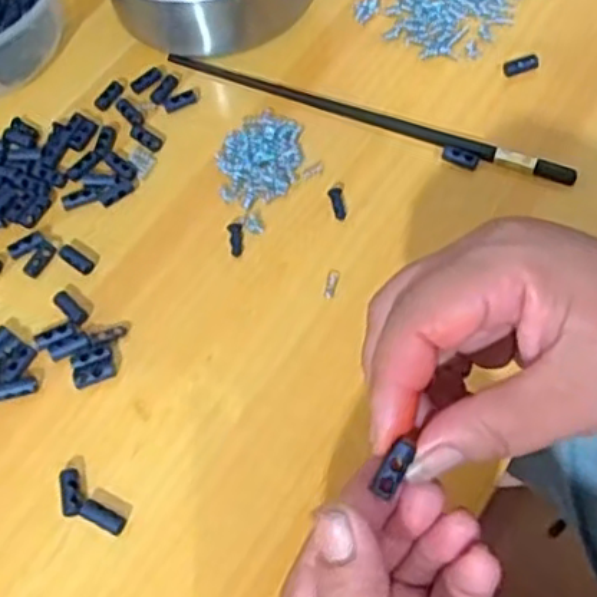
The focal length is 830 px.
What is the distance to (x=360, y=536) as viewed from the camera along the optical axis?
0.24m

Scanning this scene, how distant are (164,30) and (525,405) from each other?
30.7 cm

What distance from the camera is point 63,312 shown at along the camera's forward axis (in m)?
0.39

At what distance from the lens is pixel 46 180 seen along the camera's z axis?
42.4 cm

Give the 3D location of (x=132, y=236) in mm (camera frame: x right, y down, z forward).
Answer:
(-81, -31, 408)

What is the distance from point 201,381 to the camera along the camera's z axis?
37.5 centimetres

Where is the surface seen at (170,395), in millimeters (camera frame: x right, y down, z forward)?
(-56, 41, 374)

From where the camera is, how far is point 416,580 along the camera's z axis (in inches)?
11.33

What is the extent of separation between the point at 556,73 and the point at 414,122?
0.265 feet

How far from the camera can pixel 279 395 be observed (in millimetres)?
369

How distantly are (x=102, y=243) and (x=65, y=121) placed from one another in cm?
8.2

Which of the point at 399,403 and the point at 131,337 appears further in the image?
the point at 131,337

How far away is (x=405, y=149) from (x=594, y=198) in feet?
0.31

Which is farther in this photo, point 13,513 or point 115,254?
point 115,254

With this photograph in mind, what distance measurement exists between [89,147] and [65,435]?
0.491ft

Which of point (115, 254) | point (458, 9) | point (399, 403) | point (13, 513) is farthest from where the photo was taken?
point (458, 9)

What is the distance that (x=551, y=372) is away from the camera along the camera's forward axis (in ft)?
0.82

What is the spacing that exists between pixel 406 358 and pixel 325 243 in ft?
0.49

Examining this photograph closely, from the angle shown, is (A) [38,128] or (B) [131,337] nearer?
(B) [131,337]

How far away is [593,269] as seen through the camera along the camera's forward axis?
25.0 cm

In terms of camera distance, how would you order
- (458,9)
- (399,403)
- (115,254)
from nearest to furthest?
(399,403) < (115,254) < (458,9)

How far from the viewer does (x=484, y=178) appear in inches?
16.09

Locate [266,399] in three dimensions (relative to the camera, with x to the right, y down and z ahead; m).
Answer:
(-0.014, 0.042, 0.369)
